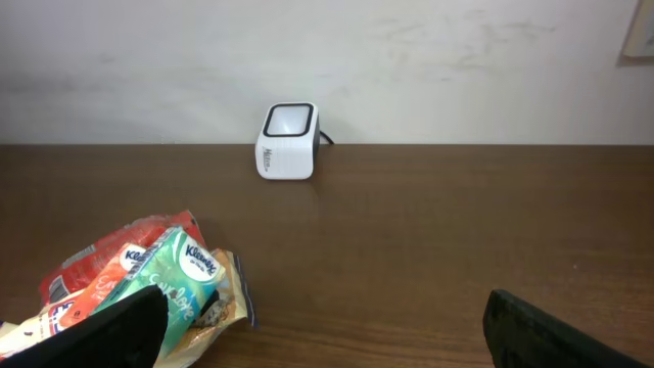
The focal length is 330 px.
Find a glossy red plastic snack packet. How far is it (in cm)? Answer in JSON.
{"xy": [74, 275], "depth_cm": 30.3}
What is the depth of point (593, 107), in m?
0.536
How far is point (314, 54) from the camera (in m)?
0.570
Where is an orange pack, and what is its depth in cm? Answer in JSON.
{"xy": [117, 269], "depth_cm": 25.4}
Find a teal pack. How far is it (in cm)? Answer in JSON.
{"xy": [176, 266], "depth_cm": 23.4}
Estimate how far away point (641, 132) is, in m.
0.542
